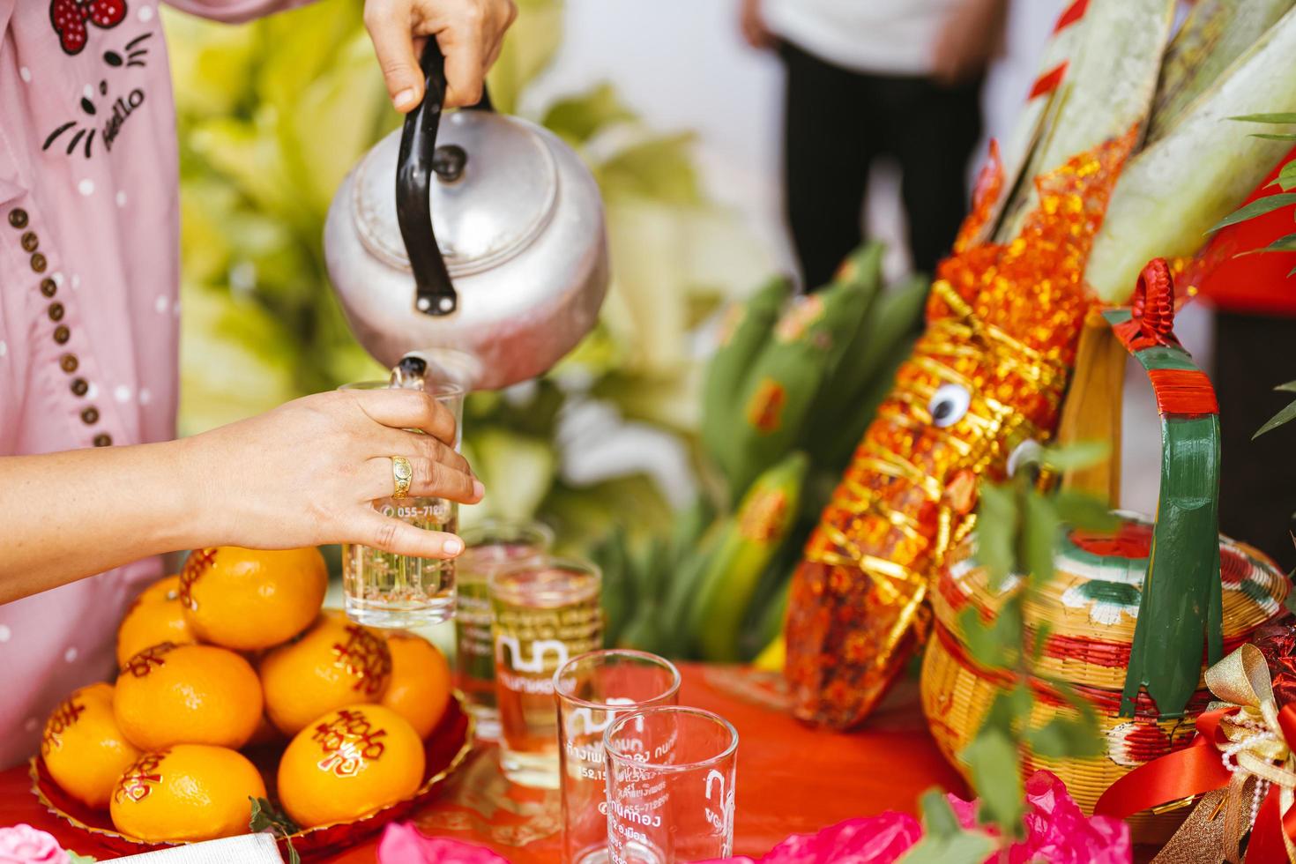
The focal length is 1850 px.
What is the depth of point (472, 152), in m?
1.052
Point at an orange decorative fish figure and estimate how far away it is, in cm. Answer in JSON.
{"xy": [946, 435], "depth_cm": 113.9}
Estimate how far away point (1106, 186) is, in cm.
111.2
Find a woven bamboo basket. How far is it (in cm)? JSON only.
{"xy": [1085, 653], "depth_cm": 97.8}
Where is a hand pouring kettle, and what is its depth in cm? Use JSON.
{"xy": [469, 242], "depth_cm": 102.7}
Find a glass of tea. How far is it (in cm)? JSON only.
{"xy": [403, 573], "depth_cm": 101.1}
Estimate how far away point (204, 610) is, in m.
1.047
